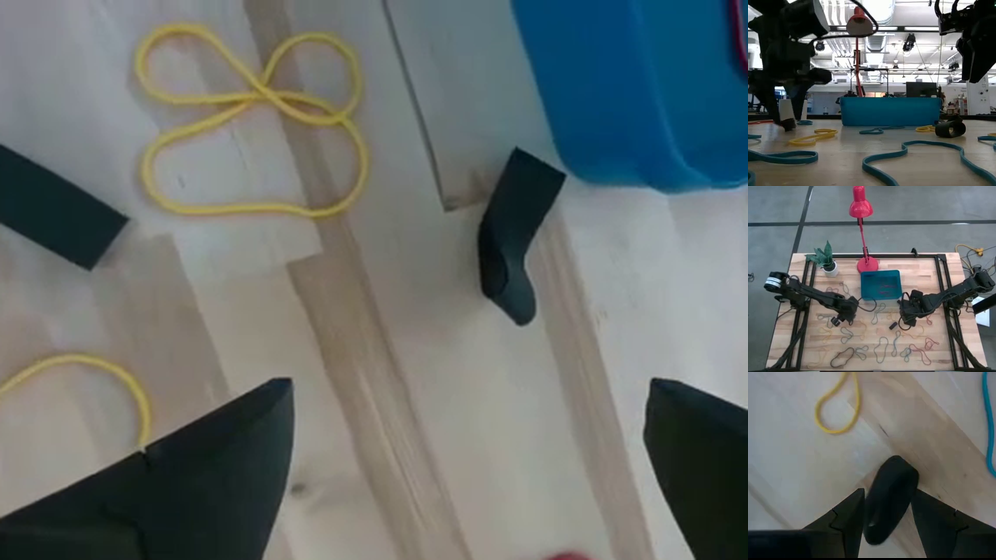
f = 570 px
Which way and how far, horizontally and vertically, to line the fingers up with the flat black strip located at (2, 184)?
Left: 12.8 centimetres; up: 3.5 centimetres.

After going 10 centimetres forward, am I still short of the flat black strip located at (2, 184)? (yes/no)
No.

